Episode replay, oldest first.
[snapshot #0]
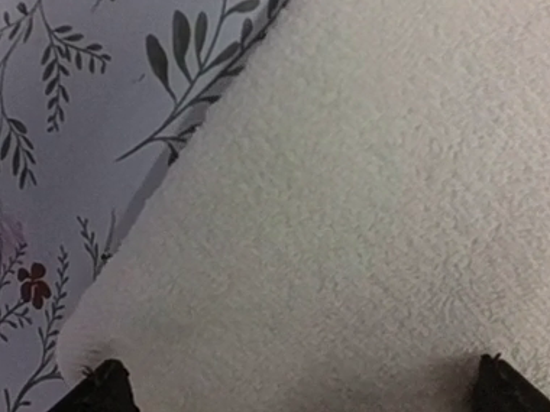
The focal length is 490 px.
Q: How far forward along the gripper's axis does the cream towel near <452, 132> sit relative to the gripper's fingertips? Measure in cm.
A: Something like 2.3 cm.
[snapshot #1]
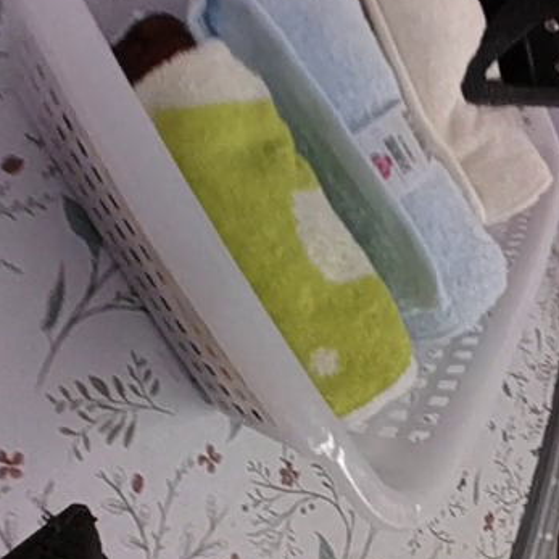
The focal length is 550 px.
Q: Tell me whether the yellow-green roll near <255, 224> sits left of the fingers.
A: yes
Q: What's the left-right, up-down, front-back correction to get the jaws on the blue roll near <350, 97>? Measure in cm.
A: The fingertips need to go 0.7 cm to the right, 5.9 cm up and 13.9 cm forward.
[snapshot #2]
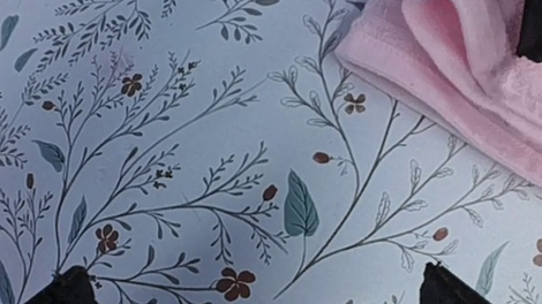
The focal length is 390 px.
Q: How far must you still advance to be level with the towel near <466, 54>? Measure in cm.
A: Approximately 9.4 cm.
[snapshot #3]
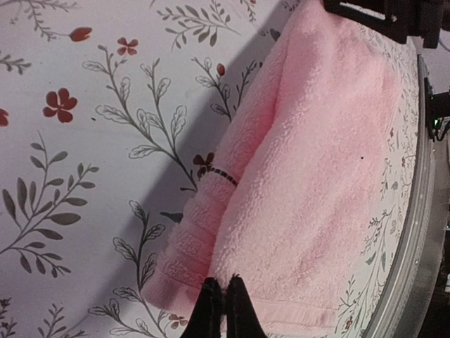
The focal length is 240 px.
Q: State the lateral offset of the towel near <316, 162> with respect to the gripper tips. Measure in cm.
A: That's 6.0 cm to the right.
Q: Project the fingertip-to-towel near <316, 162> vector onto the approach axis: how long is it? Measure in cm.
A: 7.1 cm forward.
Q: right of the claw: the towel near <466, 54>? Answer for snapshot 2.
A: yes
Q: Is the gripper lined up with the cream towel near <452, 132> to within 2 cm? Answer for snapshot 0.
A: no
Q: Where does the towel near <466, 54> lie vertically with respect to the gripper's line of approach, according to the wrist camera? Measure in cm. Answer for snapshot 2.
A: 3.3 cm up relative to the gripper axis.
